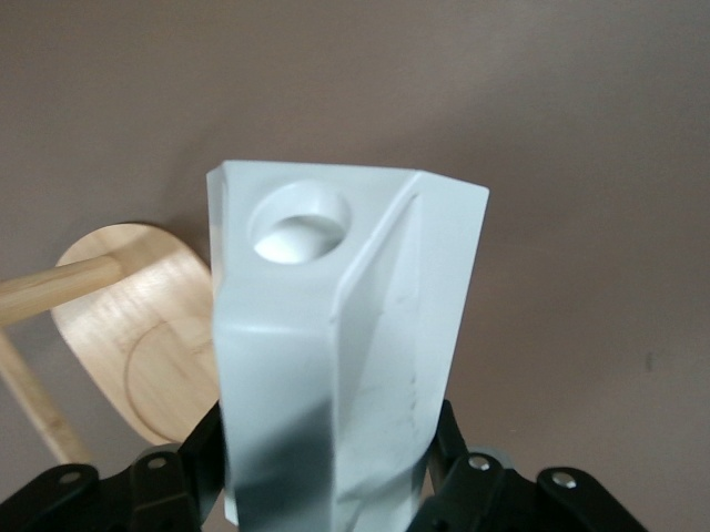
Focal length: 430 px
Range to the cup @ column 343, row 334?
a) 24 millimetres
b) 90 millimetres
c) 46 millimetres
b)

what depth is the surface at column 614, row 489 at
a) 847 millimetres
b) 430 millimetres
c) 219 millimetres
b)

which is nearer, the surface at column 647, row 430 or the surface at column 241, row 367
a) the surface at column 647, row 430
b) the surface at column 241, row 367
b)

How far is the surface at column 335, row 316 from where the picture was taken?
a) 85 millimetres
b) 178 millimetres
a)

Please give distance of the surface at column 79, row 191 from the cup @ column 343, row 334.
a) 349 millimetres
b) 634 millimetres
c) 193 millimetres
d) 1150 millimetres
a)

Compare the depth of the surface at column 79, row 191 and the surface at column 659, row 381; which is closer to the camera?
a) the surface at column 659, row 381
b) the surface at column 79, row 191
b)

How far from the camera would you say the surface at column 642, row 284 is?
a) 397 millimetres
b) 1778 millimetres
c) 840 millimetres
a)

Can you estimate how far the surface at column 642, row 284 is from the surface at column 659, row 381?
a) 101 millimetres
b) 64 millimetres
a)

